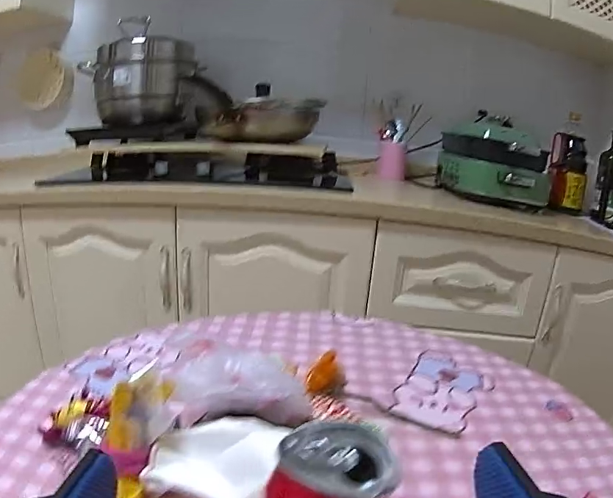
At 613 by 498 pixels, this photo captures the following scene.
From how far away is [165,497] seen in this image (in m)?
0.243

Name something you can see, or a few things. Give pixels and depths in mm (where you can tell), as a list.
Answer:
- orange scrap (325, 370): 354 mm
- clear plastic bag (239, 381)
- crumpled white paper (217, 458): 231 mm

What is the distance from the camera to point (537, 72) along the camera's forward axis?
1.277 meters

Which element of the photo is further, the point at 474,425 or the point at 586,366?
the point at 586,366

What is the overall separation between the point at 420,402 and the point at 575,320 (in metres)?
0.750

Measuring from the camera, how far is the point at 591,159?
3.727ft

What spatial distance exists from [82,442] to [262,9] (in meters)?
1.365

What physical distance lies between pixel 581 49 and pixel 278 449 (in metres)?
1.493

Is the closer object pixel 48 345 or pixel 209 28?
pixel 48 345

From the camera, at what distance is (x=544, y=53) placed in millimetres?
1259

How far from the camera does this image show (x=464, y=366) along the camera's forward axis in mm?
437

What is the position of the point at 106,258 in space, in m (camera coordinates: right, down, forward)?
(-0.437, 0.011, 0.930)

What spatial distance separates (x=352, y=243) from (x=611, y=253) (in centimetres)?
60.2

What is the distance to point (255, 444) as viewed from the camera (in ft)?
0.771

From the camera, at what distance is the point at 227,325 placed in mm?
489

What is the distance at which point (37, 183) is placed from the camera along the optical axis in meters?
0.974

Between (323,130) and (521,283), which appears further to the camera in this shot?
(323,130)

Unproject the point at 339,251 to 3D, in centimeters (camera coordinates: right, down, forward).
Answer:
(6.5, 0.5, 90.2)
